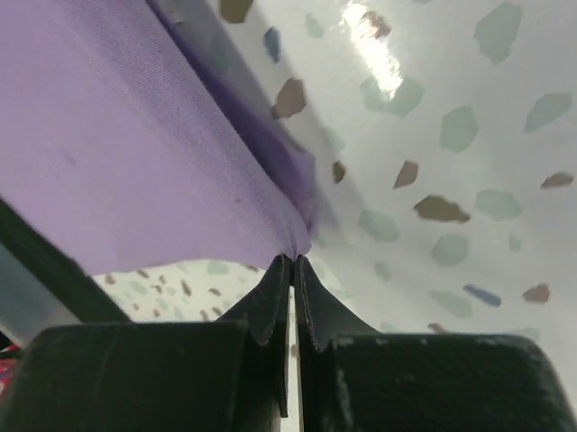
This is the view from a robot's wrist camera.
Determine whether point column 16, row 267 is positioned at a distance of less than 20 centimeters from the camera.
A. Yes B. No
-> B
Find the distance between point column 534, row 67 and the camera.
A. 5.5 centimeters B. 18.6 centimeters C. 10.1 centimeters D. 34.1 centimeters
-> C
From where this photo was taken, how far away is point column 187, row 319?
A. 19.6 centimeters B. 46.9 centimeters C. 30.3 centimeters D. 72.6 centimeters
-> C
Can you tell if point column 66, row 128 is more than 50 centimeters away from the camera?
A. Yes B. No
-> B
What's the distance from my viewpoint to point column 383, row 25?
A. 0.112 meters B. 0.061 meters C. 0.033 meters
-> A
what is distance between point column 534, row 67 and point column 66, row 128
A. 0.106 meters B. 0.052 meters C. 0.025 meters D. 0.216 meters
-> D
